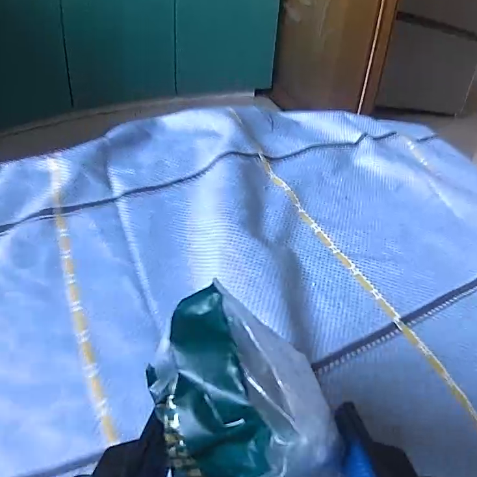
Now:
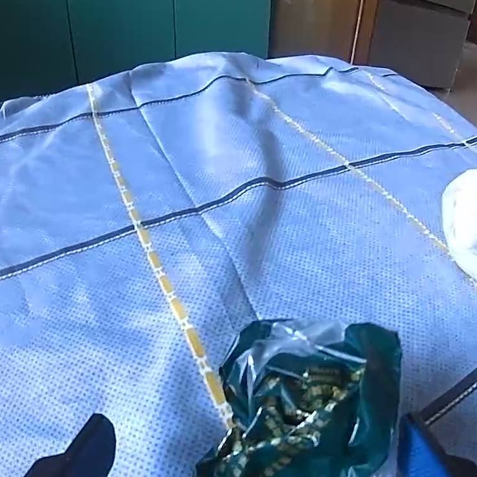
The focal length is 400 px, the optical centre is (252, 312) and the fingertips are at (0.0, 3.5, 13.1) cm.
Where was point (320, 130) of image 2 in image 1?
[359, 249]
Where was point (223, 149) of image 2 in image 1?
[227, 286]
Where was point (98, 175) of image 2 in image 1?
[56, 329]
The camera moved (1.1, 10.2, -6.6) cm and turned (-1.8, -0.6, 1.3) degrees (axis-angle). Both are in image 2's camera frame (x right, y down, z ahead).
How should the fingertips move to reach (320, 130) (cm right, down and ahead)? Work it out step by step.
In image 1: (359, 249)
Lens distortion: too large to triangulate
Depth by eye ≈ 30.0 cm
Right of the camera ≈ 5.6 cm
Down from the camera ≈ -14.9 cm
From the fingertips = (right, down, depth) − fingertips = (5.6, -14.9, 30.0) − (0.0, 3.5, 13.1) = (5.6, -18.4, 16.9) cm
Between the fingers? no
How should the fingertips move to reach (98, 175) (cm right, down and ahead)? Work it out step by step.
In image 1: (56, 329)
Lens distortion: too large to triangulate
Depth by eye ≈ 24.8 cm
Right of the camera ≈ -10.6 cm
Down from the camera ≈ -9.4 cm
From the fingertips = (right, down, depth) − fingertips = (-10.6, -9.4, 24.8) − (0.0, 3.5, 13.1) = (-10.6, -12.9, 11.7) cm
Between the fingers? no
